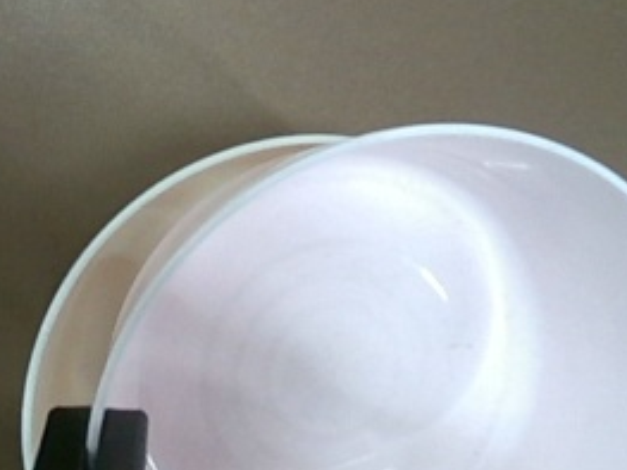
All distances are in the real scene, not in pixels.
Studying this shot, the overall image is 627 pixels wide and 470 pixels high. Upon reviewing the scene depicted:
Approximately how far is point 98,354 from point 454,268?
8.2 cm

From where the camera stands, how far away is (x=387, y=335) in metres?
0.211

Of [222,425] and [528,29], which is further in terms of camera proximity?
[528,29]

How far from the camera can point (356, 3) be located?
21.9 cm

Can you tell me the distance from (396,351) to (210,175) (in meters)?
0.057

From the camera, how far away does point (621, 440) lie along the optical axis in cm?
19.4

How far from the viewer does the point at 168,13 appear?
20.5 centimetres

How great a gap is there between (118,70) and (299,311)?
0.220 feet

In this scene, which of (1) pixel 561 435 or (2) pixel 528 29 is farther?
(2) pixel 528 29

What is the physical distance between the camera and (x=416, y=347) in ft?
0.699

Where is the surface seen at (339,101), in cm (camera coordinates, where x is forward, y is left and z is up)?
(22.4, -0.6, 3.2)

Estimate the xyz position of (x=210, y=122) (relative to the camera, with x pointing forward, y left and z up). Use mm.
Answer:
(215, 24, 26)

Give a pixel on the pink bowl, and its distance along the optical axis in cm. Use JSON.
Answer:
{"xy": [432, 344], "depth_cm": 21.3}

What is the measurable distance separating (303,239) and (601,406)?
66 mm

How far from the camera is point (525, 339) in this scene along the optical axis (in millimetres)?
209

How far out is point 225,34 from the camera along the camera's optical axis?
0.211 m

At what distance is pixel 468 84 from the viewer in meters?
0.233
